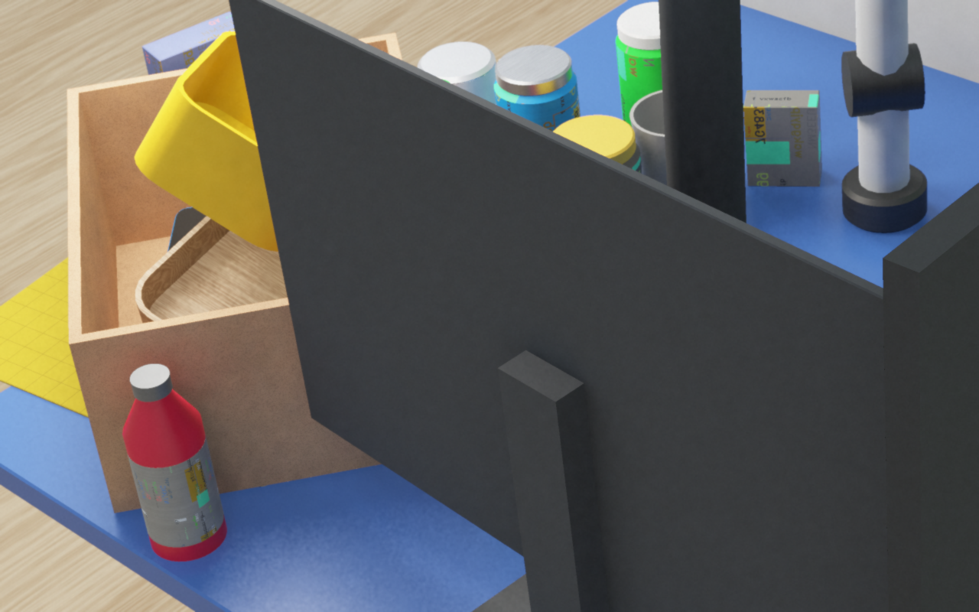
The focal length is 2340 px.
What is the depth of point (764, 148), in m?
2.137
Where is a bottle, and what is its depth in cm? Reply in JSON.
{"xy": [172, 469], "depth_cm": 177.0}
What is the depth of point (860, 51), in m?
2.000
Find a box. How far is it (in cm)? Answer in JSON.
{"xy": [783, 138], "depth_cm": 212.7}
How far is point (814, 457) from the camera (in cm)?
134.0
